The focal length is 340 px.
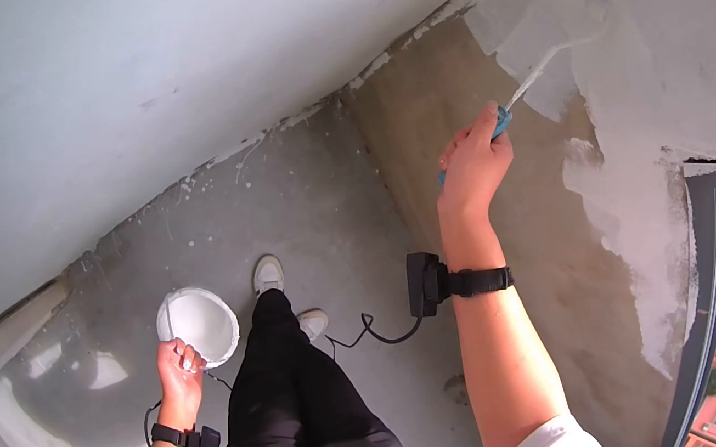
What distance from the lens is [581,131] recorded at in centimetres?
38.0

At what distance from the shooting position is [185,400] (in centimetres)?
40.7

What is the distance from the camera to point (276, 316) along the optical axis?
1022 millimetres

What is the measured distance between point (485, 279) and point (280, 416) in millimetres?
545

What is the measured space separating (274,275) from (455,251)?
83.8cm

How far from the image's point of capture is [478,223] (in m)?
0.314

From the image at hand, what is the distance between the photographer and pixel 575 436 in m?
0.213

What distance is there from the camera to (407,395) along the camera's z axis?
4.208ft

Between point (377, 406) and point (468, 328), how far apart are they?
47.02 inches

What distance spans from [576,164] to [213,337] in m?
0.787

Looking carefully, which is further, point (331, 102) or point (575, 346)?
point (331, 102)

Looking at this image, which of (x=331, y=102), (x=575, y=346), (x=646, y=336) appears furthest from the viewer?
(x=331, y=102)

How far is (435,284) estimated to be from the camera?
0.333m

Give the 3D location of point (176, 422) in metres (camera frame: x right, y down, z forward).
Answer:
(-0.274, 0.283, 0.372)

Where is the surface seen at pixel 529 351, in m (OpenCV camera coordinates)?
(0.159, 0.127, 0.278)

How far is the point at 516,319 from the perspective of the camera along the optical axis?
0.296m

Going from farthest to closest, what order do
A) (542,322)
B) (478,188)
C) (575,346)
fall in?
(542,322) → (575,346) → (478,188)

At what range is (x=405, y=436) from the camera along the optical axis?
1.319m

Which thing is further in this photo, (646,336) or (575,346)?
(575,346)

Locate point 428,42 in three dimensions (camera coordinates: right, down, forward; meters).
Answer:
(0.124, -0.347, 0.571)

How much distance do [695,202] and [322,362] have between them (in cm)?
85.1

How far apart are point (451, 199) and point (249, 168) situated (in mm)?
864
